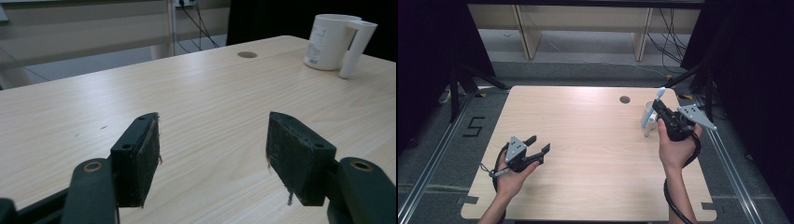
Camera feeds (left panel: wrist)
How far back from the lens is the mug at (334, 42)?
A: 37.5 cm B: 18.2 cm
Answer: A
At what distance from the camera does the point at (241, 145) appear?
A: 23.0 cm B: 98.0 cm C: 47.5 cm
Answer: A
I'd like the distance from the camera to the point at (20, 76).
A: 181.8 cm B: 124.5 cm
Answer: B
